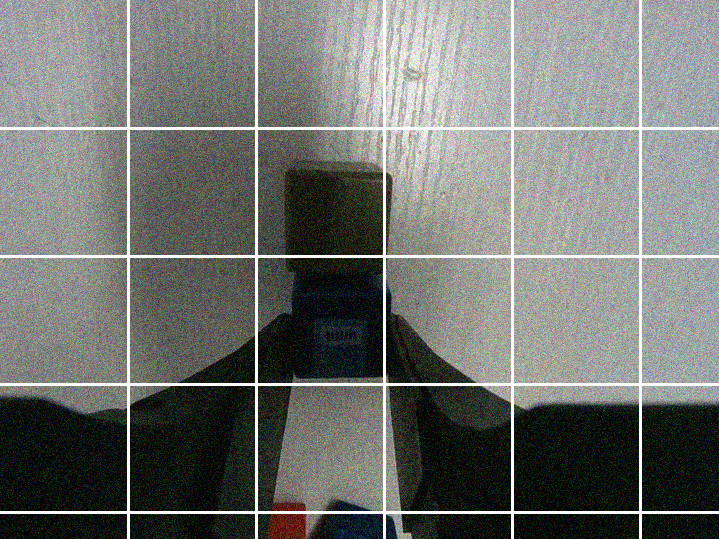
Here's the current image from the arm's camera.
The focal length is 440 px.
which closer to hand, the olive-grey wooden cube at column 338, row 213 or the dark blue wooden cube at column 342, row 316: the dark blue wooden cube
